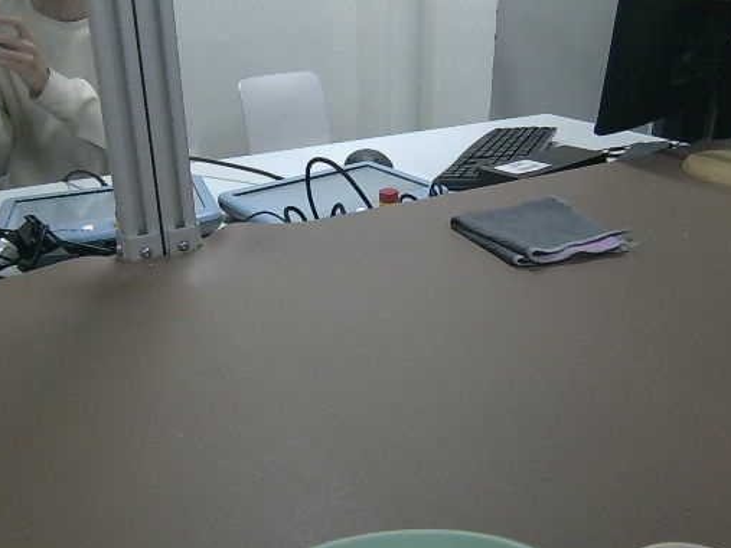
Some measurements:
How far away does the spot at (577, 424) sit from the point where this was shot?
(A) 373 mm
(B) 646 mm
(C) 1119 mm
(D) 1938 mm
A
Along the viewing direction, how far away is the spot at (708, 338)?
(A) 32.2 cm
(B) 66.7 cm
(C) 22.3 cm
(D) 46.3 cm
D
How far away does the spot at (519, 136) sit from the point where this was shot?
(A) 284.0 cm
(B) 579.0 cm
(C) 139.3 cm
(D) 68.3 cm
C
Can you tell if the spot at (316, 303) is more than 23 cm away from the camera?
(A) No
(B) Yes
B
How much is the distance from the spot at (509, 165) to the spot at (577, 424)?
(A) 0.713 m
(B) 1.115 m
A
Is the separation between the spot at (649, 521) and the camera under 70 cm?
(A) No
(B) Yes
B
